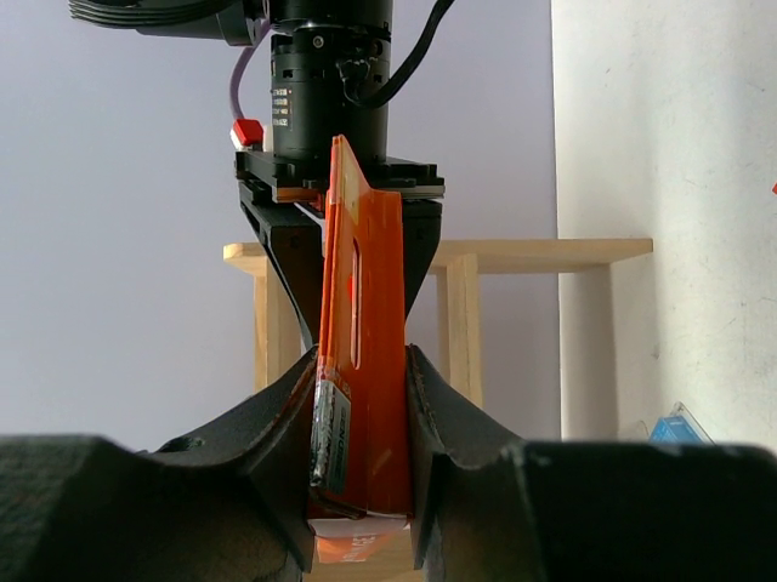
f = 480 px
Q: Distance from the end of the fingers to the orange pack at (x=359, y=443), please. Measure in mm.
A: 44 millimeters
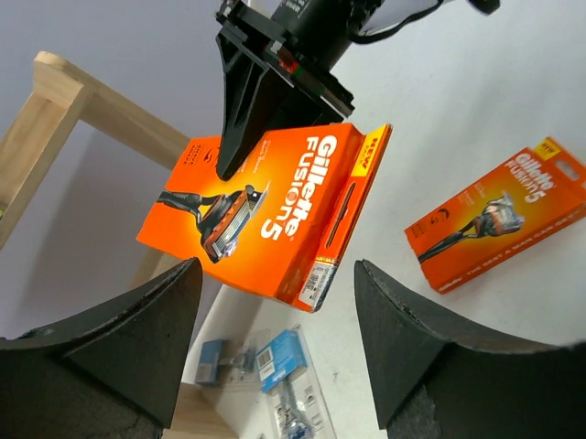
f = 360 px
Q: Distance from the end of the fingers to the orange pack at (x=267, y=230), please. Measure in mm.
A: 49 millimeters
